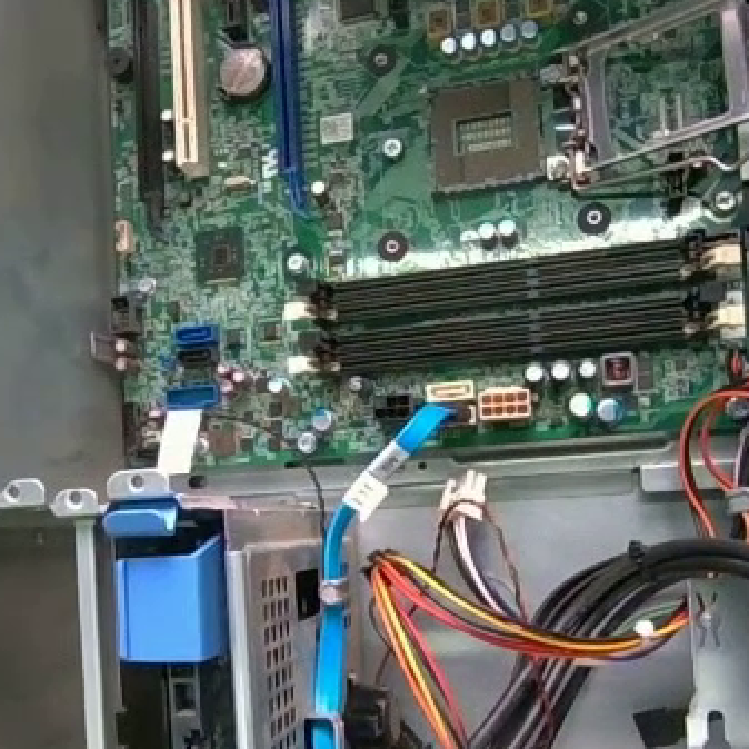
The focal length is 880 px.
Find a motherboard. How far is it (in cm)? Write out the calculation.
Pixel: (374, 212)
Opposite edges: (116, 212), (738, 212)
Span in the image = 738 - 116 = 622 px
True span ≈ 24.8 cm
Distance = focal length * true span / span in the image = 880 * 24.8 / 622 = 35.1 cm
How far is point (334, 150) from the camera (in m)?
0.356
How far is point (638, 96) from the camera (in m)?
0.321
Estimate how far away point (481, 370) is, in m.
0.336
